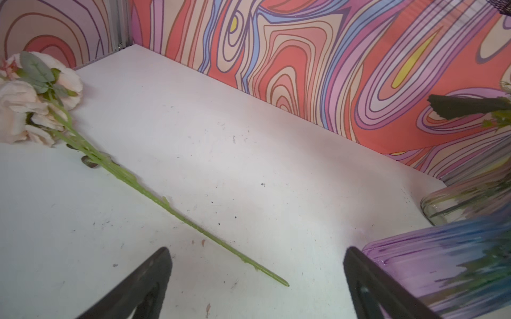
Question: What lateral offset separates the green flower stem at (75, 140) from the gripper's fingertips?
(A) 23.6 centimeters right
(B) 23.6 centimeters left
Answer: B

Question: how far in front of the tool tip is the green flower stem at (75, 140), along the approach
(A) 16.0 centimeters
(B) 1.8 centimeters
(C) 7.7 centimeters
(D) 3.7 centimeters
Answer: A

